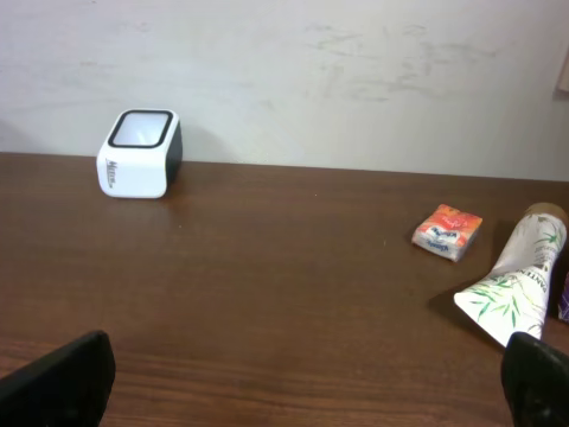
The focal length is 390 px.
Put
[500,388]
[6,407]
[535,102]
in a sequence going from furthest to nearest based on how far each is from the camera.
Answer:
[535,102], [500,388], [6,407]

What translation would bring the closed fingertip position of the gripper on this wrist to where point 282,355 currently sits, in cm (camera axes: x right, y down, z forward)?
(-0.5, 7.6, 20.7)

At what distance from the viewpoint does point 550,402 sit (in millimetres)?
74

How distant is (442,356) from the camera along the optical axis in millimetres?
298

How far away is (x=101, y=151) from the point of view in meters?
0.512

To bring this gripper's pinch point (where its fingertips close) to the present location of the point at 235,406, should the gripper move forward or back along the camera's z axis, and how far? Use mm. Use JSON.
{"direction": "forward", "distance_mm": 172}

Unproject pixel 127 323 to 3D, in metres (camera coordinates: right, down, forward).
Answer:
(-0.133, 0.093, 0.333)

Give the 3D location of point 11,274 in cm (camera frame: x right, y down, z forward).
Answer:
(-26.9, 6.0, 38.9)

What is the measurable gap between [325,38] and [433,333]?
1.379ft

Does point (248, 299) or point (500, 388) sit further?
point (248, 299)

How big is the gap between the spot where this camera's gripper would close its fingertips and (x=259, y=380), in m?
0.209

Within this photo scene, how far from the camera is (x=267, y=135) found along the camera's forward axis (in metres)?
0.618

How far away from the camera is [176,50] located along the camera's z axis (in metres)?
0.570

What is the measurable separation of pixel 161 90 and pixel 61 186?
0.203 meters

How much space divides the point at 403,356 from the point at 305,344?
0.078 m

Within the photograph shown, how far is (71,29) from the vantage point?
0.570m

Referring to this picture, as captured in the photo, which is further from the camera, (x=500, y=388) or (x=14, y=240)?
(x=14, y=240)

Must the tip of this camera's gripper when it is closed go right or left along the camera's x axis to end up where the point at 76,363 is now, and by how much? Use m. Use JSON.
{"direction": "left", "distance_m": 0.048}

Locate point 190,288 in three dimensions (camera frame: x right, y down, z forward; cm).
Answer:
(-8.9, 7.2, 37.2)

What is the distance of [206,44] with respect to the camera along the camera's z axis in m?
0.561

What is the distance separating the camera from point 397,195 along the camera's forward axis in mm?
547

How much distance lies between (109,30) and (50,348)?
45.5 cm

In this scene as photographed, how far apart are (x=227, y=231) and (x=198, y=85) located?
0.261 meters

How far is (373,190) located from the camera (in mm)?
558

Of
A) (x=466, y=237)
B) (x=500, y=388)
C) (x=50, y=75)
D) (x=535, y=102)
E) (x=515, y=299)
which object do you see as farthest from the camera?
(x=50, y=75)

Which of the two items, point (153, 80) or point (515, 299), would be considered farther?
point (153, 80)

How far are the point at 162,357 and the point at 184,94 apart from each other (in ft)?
1.389
